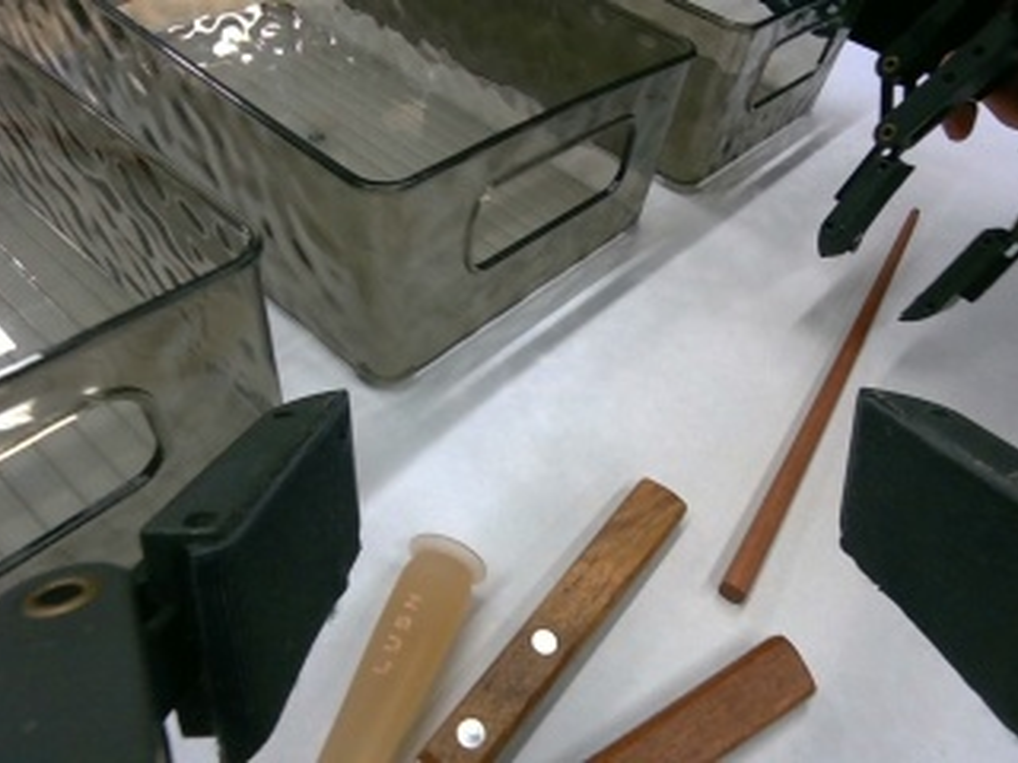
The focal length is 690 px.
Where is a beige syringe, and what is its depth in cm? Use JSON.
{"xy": [418, 627], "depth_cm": 15.8}
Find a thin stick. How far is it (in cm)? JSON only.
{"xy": [742, 570], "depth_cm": 19.2}
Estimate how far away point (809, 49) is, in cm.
34.0
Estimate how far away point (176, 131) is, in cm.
21.6
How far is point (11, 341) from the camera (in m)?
0.208
